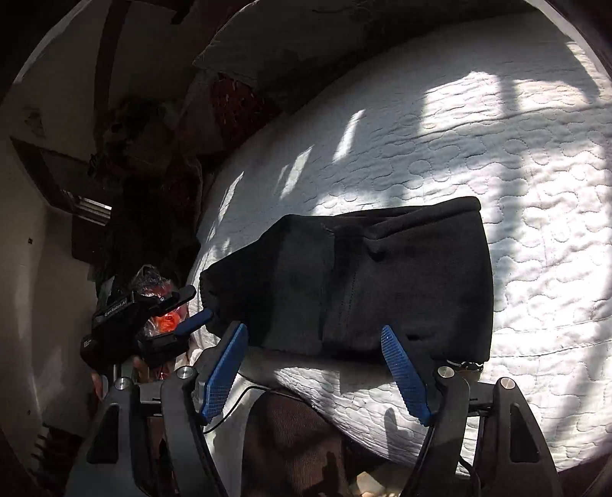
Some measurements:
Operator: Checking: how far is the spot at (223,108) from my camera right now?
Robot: 21.5 inches
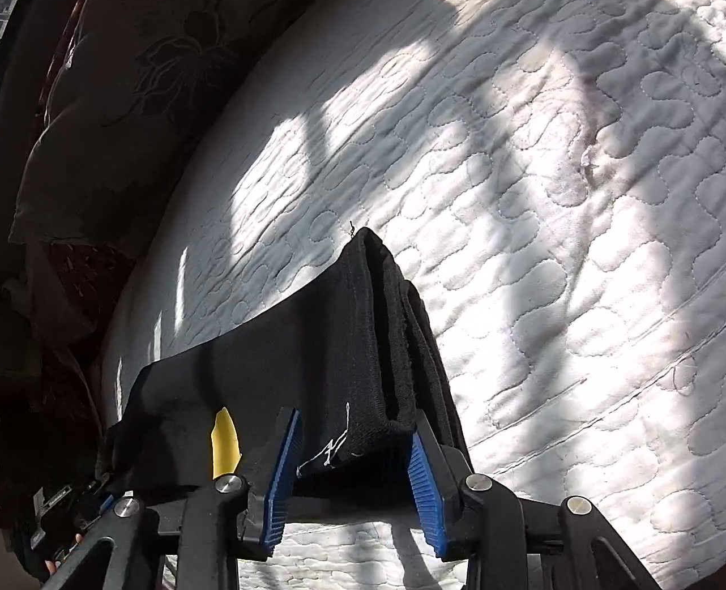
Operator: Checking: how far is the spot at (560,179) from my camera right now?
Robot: 4.5 inches
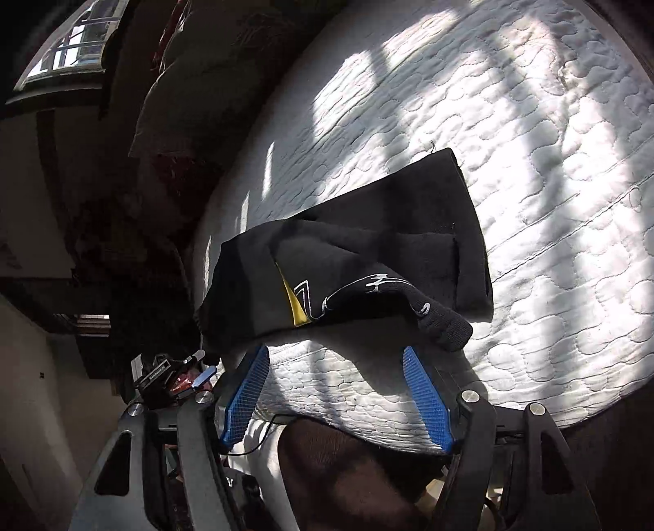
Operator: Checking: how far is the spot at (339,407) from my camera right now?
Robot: 9.8 inches
